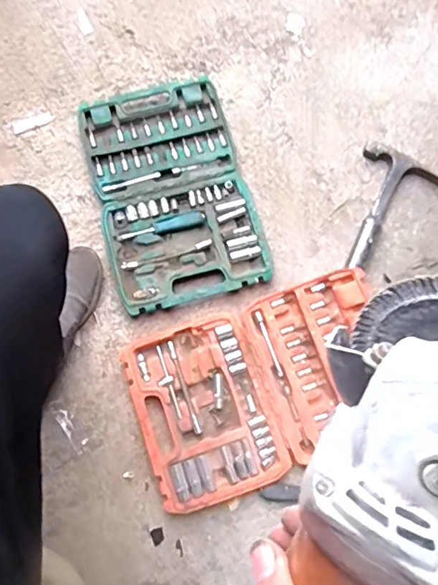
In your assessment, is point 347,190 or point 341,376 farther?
point 347,190

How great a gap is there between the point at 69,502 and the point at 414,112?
2.887 feet

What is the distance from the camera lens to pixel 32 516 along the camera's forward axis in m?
0.398

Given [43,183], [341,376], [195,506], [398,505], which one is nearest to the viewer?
[398,505]

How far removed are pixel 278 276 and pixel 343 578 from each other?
635 millimetres

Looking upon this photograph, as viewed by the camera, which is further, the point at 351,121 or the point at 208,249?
the point at 351,121

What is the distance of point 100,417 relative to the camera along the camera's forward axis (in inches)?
31.77

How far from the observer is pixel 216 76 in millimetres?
942

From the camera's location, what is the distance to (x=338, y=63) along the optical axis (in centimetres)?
96.8

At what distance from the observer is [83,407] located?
2.658 feet

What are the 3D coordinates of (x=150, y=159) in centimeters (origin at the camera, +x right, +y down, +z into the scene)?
(-11.9, -23.0, 87.1)

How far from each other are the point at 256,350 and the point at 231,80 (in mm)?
503

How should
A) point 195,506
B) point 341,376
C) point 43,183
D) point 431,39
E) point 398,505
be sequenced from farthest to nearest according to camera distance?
point 431,39, point 43,183, point 195,506, point 341,376, point 398,505

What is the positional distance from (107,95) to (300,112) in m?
0.357

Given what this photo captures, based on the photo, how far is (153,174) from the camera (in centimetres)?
86.4

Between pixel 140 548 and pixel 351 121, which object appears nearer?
pixel 140 548

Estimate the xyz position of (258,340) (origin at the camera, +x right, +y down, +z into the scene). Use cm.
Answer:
(6.0, 7.1, 81.6)

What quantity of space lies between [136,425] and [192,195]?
0.375m

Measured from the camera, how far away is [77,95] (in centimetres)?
90.9

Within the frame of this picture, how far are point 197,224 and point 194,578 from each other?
1.700 ft

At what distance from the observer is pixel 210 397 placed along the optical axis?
2.667 feet

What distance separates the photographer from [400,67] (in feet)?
3.194

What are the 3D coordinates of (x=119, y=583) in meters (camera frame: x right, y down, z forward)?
(-0.143, 0.405, 0.774)
